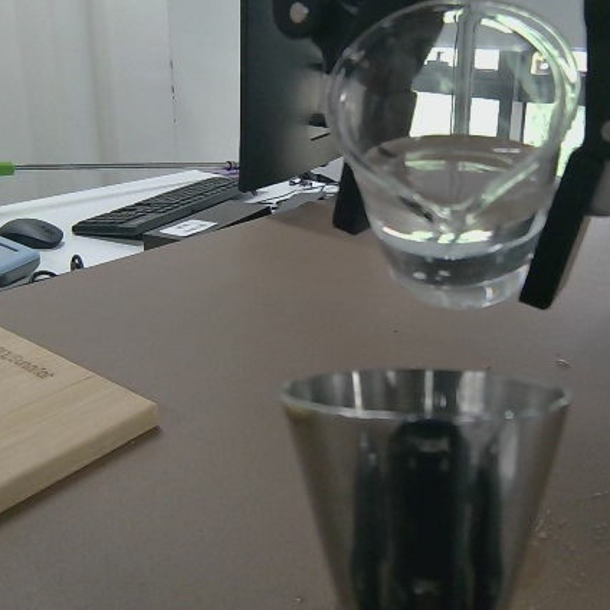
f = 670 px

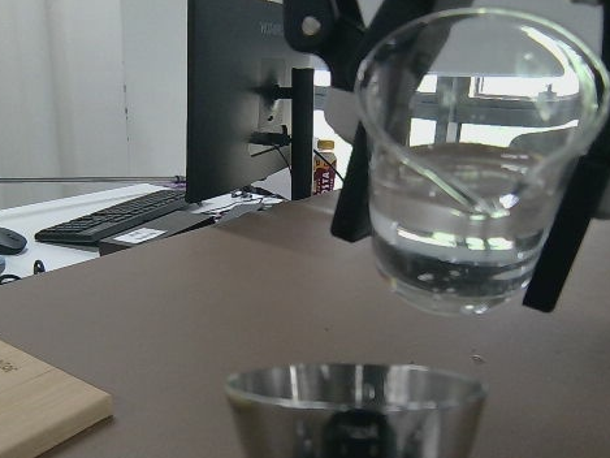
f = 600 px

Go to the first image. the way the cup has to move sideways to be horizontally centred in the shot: left.
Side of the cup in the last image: right.
